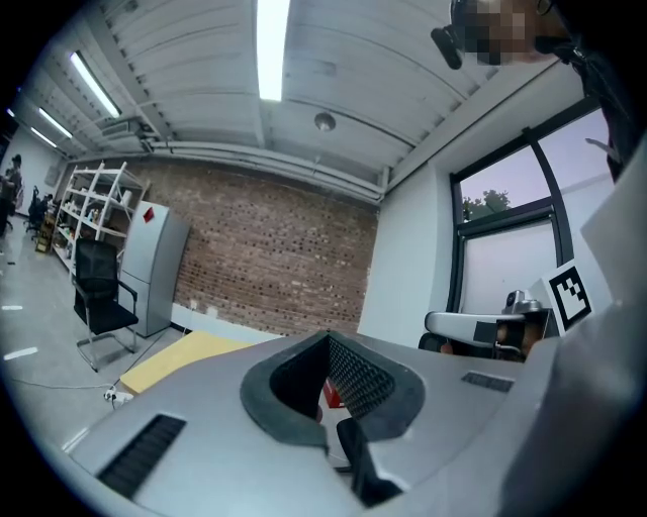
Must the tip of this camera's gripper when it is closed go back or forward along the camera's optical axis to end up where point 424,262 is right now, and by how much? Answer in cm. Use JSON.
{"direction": "forward", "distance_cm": 109.2}

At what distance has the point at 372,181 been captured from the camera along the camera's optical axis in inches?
80.79

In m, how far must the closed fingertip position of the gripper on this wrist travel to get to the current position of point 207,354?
0.78

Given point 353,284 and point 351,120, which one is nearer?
point 351,120

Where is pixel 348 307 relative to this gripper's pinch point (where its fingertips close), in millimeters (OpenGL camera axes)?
(313, -656, -1904)

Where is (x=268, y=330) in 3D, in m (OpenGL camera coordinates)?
(-0.711, -0.950, -1.752)

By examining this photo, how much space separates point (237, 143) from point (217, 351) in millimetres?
2458

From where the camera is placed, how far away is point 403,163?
1587 mm

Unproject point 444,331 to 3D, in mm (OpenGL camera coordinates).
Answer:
(126, -80, -127)

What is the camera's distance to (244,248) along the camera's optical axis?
1790mm

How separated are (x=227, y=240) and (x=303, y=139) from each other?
1.61 metres

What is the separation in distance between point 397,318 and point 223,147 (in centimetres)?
275.5

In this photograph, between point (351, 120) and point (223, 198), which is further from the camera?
point (223, 198)

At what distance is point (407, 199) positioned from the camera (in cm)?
160.9

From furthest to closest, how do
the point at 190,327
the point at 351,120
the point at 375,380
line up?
the point at 190,327 → the point at 351,120 → the point at 375,380

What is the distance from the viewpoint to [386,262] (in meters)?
1.78

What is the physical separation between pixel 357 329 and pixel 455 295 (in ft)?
4.49

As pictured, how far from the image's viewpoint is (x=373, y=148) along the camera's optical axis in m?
1.59

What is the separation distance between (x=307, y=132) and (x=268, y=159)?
58.0cm

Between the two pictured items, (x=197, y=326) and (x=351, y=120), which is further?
(x=197, y=326)

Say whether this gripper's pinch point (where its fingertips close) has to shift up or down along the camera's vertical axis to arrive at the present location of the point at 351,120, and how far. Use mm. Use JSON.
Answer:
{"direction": "up", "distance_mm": 1476}

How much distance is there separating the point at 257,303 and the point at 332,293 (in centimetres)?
96.5

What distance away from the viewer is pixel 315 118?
1.02m

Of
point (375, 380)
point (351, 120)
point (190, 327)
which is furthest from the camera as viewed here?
point (190, 327)

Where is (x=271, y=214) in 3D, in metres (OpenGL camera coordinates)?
(-0.698, 0.541, -1.905)

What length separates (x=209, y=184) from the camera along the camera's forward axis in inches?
68.58

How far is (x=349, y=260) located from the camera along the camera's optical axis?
2085mm
